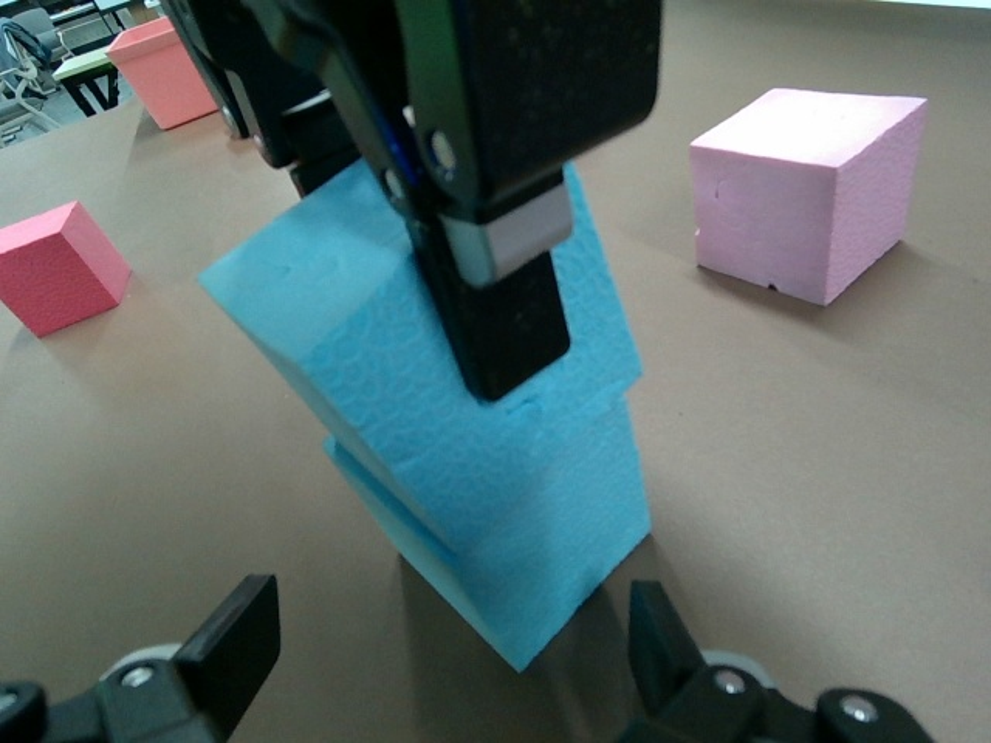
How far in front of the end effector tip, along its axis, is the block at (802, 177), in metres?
About 0.071 m.
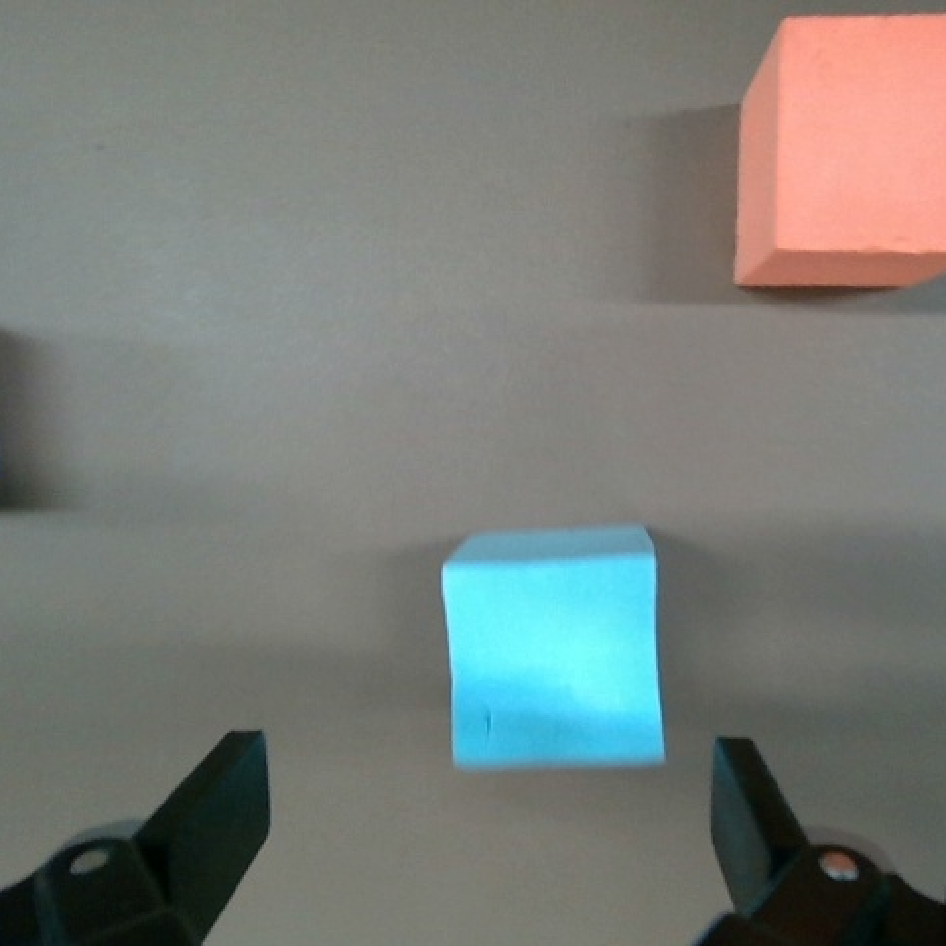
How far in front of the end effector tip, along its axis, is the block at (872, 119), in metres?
About 0.058 m.
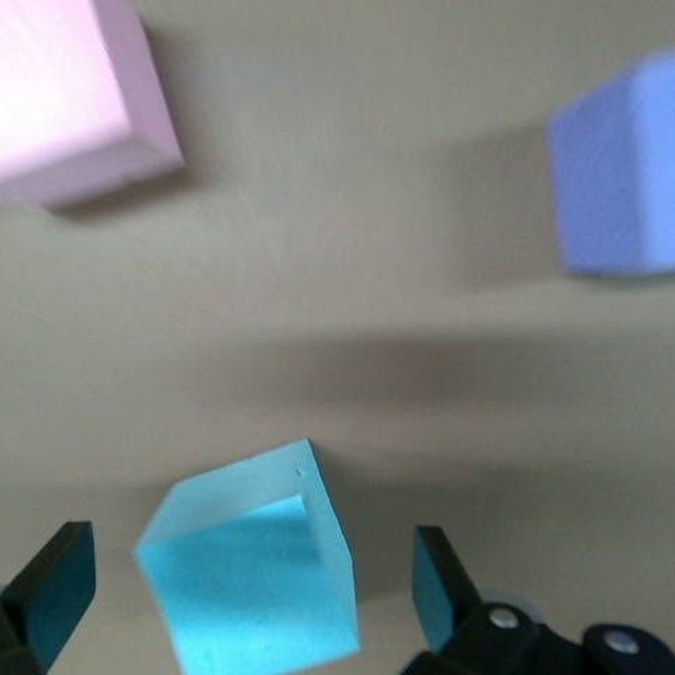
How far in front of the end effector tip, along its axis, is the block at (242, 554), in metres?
About 0.021 m.
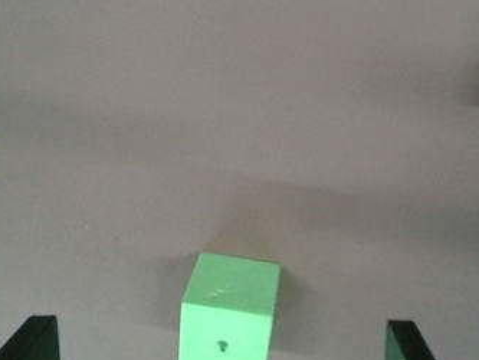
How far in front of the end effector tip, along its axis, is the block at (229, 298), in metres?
About 0.203 m.
